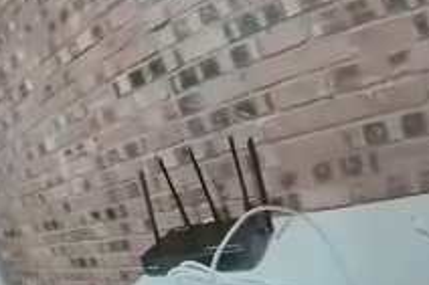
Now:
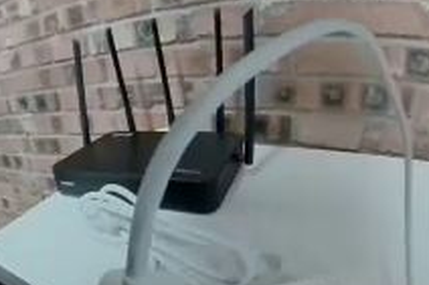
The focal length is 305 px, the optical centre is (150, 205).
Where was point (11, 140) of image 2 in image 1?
[86, 245]
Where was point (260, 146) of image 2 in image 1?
[277, 219]
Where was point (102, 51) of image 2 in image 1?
[154, 171]
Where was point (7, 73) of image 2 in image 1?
[80, 194]
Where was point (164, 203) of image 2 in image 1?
[218, 268]
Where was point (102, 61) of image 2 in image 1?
[155, 178]
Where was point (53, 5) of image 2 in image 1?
[113, 143]
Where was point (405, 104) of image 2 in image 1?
[373, 163]
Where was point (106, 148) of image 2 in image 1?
[172, 240]
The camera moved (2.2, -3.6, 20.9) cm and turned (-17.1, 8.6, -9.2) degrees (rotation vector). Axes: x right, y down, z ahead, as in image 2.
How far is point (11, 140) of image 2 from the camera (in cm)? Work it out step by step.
In image 1: (86, 245)
Lens distortion: too large to triangulate
Depth by eye ≈ 89.2 cm
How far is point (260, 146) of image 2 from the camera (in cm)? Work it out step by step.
In image 1: (277, 219)
Lens distortion: too large to triangulate
Depth by eye ≈ 50.2 cm
